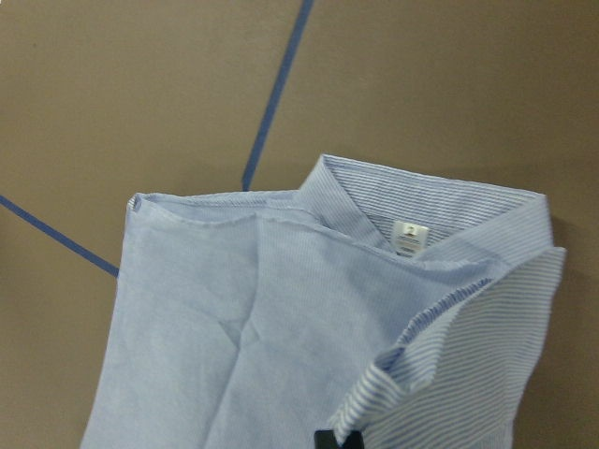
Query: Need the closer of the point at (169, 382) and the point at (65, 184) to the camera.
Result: The point at (169, 382)
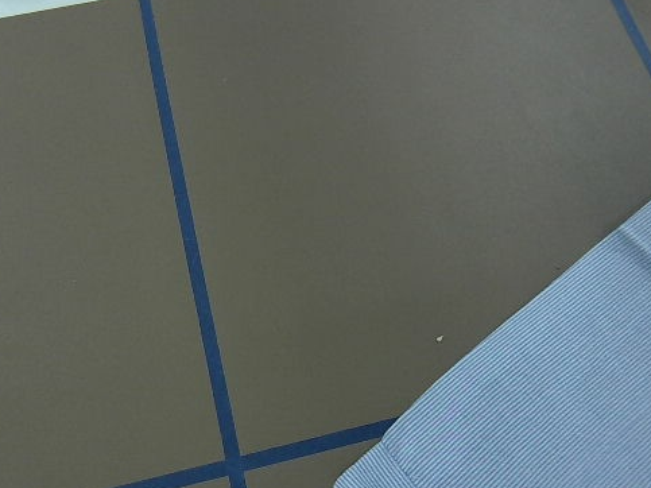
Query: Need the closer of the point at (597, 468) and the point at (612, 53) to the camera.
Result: The point at (597, 468)
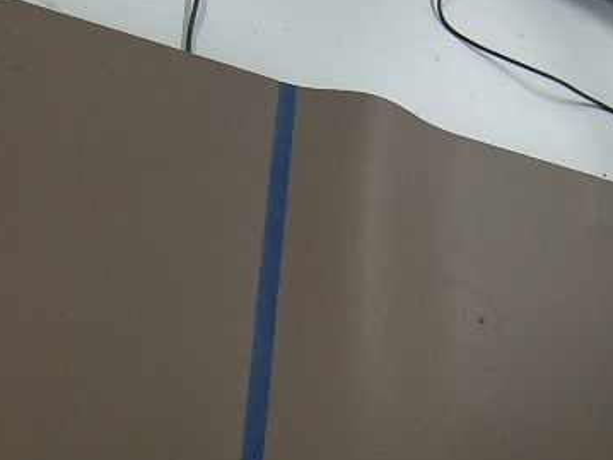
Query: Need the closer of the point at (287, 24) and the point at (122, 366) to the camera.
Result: The point at (122, 366)
